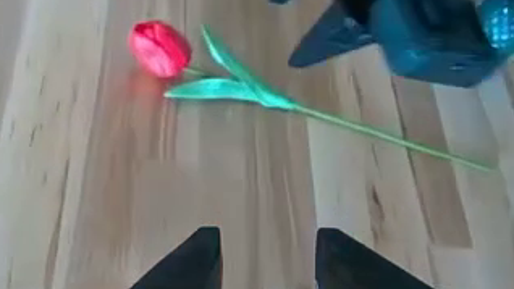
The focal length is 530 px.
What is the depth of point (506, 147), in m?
0.472
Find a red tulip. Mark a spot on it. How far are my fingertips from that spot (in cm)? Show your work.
Where the fingertips would meet: pixel (275, 255), depth ≈ 11.0 cm
Red tulip: pixel (160, 47), depth ≈ 37.3 cm
Ahead = object depth - fingertip depth = 37.3 - 11.0 = 26.3 cm
Right of the fingertips ≈ -5.7 cm
Down from the fingertips ≈ -10.2 cm
Distance = √(ahead² + right² + down²) = √(26.3² + (-5.7)² + (-10.2)²) = 28.8 cm
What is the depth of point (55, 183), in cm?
33.7
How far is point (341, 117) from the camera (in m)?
0.434
